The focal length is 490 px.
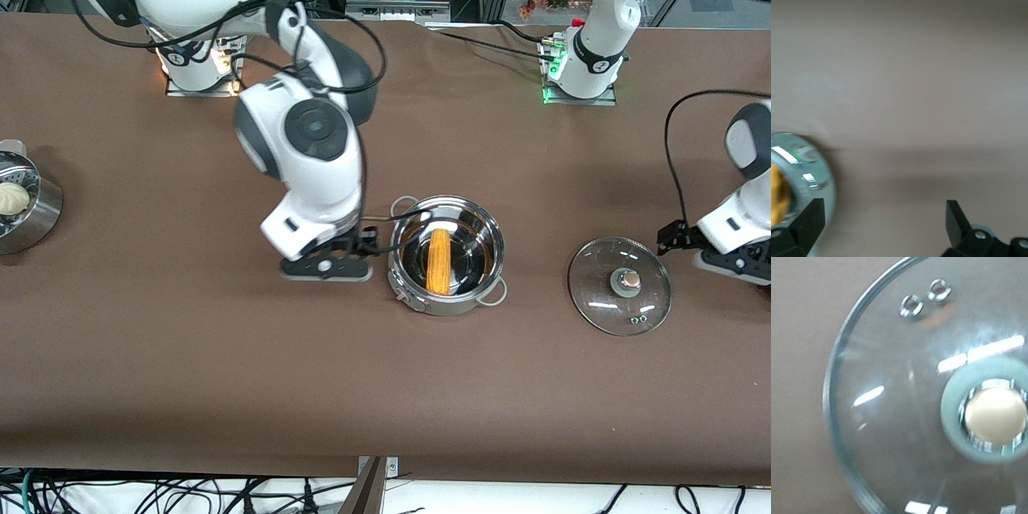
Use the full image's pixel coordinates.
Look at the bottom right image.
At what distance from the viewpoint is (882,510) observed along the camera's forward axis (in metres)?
0.37

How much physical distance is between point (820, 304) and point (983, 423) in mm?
146

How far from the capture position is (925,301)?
1.144 ft

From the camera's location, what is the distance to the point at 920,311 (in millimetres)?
347

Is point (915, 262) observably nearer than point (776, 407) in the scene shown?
Yes

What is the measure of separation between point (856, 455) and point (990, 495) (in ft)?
0.34

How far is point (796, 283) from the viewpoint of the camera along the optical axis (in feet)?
1.18

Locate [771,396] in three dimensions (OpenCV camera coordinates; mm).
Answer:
(-93, 7, 370)

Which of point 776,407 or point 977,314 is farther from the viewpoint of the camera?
point 776,407

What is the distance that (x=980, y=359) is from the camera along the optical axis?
1.122ft

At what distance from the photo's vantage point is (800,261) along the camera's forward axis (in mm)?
357

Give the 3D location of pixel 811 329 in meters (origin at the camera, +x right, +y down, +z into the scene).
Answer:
(-0.063, -0.041, 0.361)

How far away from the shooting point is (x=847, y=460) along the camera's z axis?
0.37m

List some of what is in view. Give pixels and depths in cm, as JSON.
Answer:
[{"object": "lid", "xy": [992, 415], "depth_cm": 31.0}]

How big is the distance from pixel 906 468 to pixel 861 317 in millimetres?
114

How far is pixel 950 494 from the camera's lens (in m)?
0.36

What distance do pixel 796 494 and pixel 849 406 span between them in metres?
0.08
